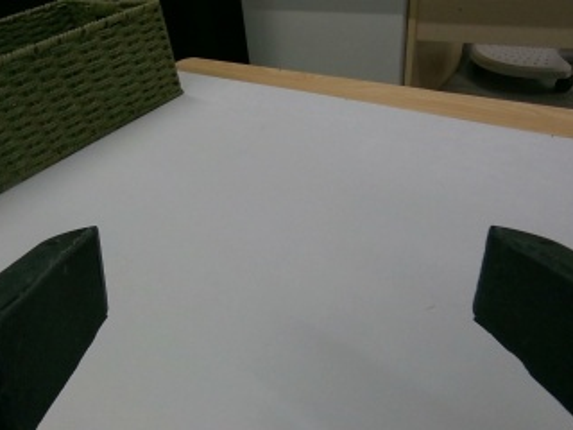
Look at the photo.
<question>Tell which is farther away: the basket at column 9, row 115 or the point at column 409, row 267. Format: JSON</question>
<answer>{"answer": "basket at column 9, row 115"}</answer>
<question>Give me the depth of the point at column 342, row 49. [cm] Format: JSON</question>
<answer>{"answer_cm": 156.3}</answer>
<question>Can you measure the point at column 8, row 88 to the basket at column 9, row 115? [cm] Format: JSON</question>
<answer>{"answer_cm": 2.6}</answer>
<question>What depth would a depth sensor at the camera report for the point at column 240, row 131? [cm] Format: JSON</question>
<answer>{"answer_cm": 42.4}</answer>
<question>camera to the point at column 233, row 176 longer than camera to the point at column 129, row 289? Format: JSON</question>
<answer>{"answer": true}</answer>
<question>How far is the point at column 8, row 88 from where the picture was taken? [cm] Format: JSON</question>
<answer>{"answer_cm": 36.0}</answer>
